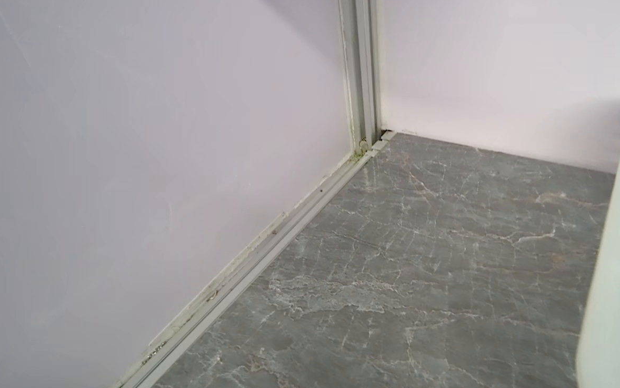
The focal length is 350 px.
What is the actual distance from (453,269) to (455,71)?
0.846ft

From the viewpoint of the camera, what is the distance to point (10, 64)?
23.2 centimetres

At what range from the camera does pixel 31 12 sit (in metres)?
0.24

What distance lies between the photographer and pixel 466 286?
0.816 ft

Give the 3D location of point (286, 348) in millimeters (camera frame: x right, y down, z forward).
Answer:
(-14, 99, 243)

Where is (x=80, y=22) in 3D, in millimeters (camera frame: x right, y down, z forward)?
(-128, -91, 254)

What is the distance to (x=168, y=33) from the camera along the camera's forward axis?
0.30 meters

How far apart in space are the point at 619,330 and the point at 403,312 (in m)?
0.16

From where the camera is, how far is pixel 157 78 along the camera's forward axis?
295 mm

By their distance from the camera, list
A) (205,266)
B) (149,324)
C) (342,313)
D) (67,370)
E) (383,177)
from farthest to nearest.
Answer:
(383,177) → (205,266) → (149,324) → (67,370) → (342,313)

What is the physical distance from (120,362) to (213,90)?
0.708 ft

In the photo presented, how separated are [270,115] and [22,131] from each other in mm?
194

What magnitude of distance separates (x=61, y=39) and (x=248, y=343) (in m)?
0.20

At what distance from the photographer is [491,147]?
429 mm

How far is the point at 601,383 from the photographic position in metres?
0.09

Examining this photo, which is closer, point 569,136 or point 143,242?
point 143,242

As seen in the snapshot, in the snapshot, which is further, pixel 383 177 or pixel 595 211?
pixel 383 177

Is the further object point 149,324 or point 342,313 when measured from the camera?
point 149,324

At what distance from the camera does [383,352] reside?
0.22 m

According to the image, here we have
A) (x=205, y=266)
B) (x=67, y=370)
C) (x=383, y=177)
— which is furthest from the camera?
(x=383, y=177)

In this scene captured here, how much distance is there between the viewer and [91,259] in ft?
0.92

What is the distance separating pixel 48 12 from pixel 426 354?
285 millimetres

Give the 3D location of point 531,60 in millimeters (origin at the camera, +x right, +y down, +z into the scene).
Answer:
(243, -139, 361)
